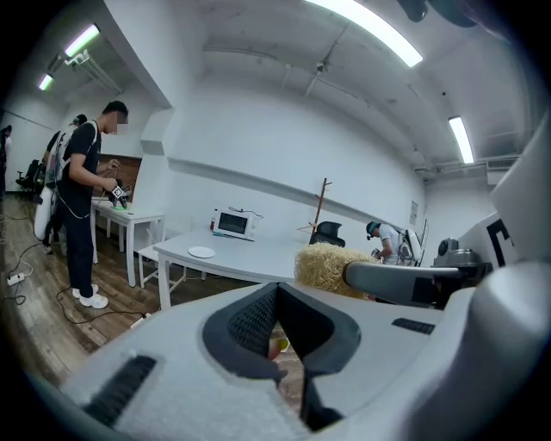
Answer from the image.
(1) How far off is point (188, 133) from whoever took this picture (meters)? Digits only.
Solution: 1.329
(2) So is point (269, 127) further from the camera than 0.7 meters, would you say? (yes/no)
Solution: Yes
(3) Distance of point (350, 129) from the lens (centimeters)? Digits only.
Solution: 173.6
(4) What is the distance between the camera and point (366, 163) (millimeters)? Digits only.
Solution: 1833
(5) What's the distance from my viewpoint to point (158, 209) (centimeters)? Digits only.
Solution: 139.4
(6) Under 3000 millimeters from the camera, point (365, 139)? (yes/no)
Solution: Yes
